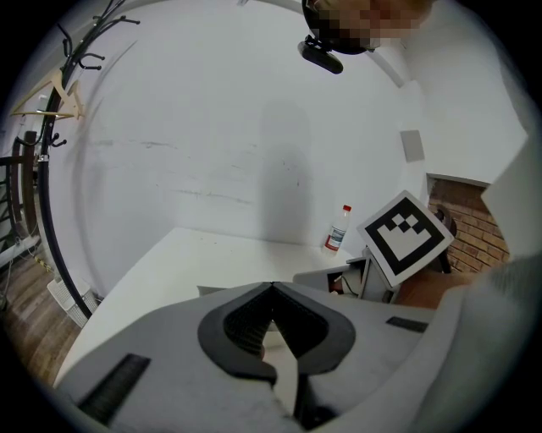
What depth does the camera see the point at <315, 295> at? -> About 7.9 centimeters.
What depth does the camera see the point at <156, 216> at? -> About 39.8 centimeters.
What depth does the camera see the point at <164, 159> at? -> About 36.2 centimeters.
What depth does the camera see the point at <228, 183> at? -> About 44.4 centimeters.
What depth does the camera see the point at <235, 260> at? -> About 35.2 centimeters.
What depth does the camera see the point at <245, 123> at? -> About 40.2 centimeters.
